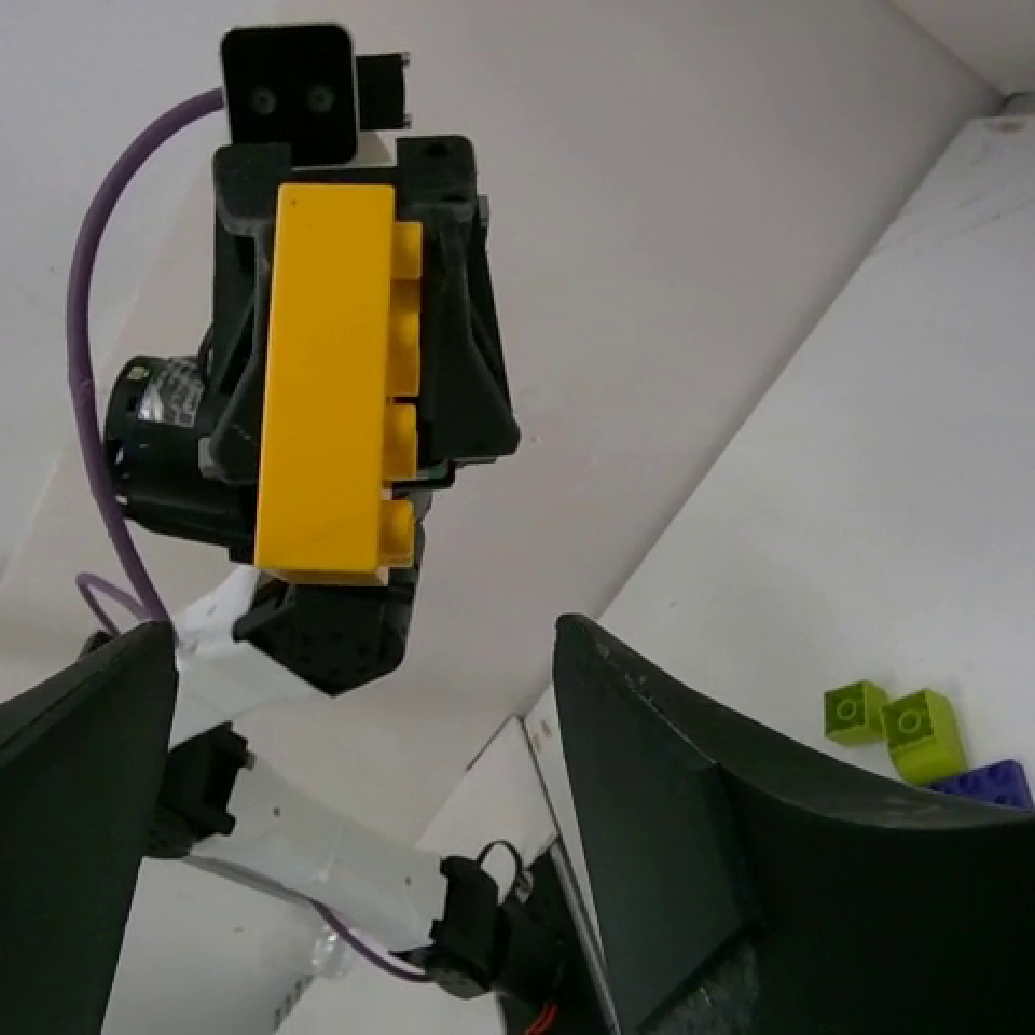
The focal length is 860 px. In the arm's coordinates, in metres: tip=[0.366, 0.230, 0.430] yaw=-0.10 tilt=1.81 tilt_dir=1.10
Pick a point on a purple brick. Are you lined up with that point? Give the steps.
Purple brick: at (1001, 785)
Going straight down, the gripper lands: right of the image
Error right in the image ~ -0.016 m
Error up in the image ~ 0.208 m
Image right, in the arm's axes = (cos(yaw), sin(yaw)) = (cos(-0.10), sin(-0.10)) = (0.995, -0.100)
Image up, in the arm's axes = (-sin(yaw), cos(yaw)) = (0.100, 0.995)
Move = error right * image right + error up * image up = -0.016 * (0.995, -0.100) + 0.208 * (0.100, 0.995) = (0.005, 0.209) m
Goal = tip + move = (0.366, 0.230) + (0.005, 0.209) = (0.371, 0.439) m
Length of the move = sqrt(0.005**2 + 0.209**2) = 0.209 m
Lined up (within 0.02 m)? 0.209 >= 0.02, so no
